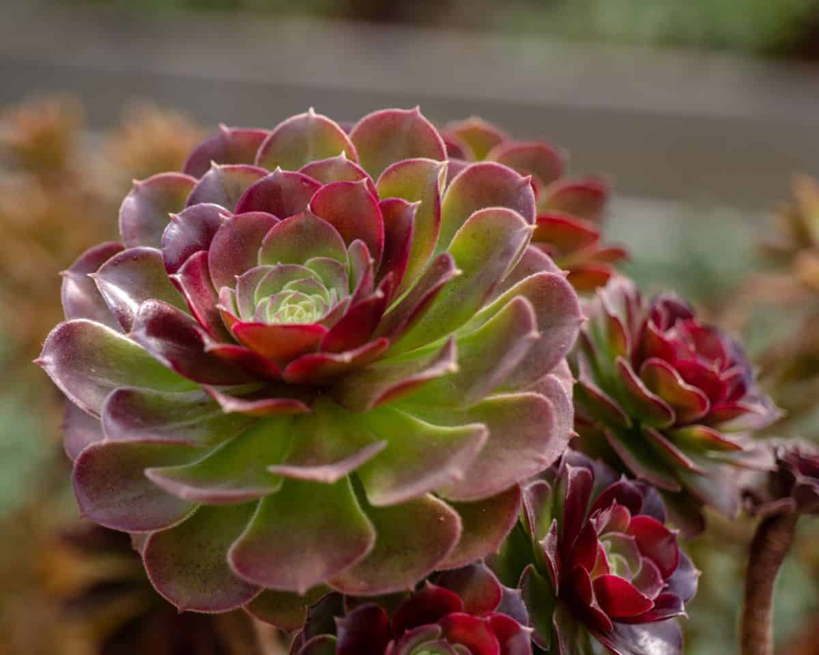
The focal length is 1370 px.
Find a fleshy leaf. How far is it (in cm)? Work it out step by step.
Position in the image: (102, 364)
Opposite edges: (42, 349), (195, 385)
Size in pixels = sqrt((195 - 42)^2 + (385 - 349)^2) = 157 px
Actual size: about 4.1 cm
Depth = focal length * actual size / size in pixels = 1370 * 4.1 / 157 = 35.8 cm
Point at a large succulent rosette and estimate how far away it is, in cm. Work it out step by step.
Position in the image: (314, 364)
Opposite edges: (76, 490), (535, 249)
Size in pixels = sqrt((535 - 76)^2 + (490 - 249)^2) = 518 px
Actual size: about 13.5 cm
Depth = focal length * actual size / size in pixels = 1370 * 13.5 / 518 = 35.7 cm
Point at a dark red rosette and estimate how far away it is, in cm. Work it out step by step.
Position in the image: (667, 398)
Opposite edges: (598, 292), (736, 511)
Size in pixels = sqrt((736 - 598)^2 + (511 - 292)^2) = 259 px
Actual size: about 7.9 cm
Depth = focal length * actual size / size in pixels = 1370 * 7.9 / 259 = 41.8 cm
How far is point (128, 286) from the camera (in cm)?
36.7
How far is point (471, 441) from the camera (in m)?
0.34
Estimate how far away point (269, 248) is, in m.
0.37
